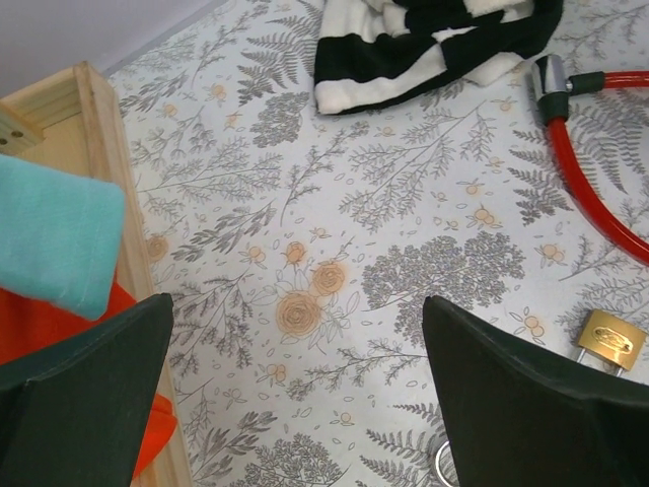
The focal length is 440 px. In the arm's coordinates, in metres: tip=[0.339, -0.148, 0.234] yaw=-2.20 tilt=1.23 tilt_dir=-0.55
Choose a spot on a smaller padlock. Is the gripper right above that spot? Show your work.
Smaller padlock: at (610, 337)
Where the gripper would land: (360, 363)
Error right in the image ≈ 0.182 m
Error up in the image ≈ 0.014 m
Image right, in the arm's axes = (cos(yaw), sin(yaw)) = (cos(-2.20), sin(-2.20)) = (-0.589, -0.808)
Image up, in the arm's axes = (-sin(yaw), cos(yaw)) = (0.808, -0.589)
Move = error right × image right + error up × image up = 0.182 × (-0.589, -0.808) + 0.014 × (0.808, -0.589) = (-0.096, -0.155) m
Target = tip + move = (0.339, -0.148) + (-0.096, -0.155) = (0.243, -0.303) m
Length of the move = √((-0.096)² + (-0.155)²) = 0.182 m
Lined up (within 0.02 m)? 0.182 ≥ 0.02, so no
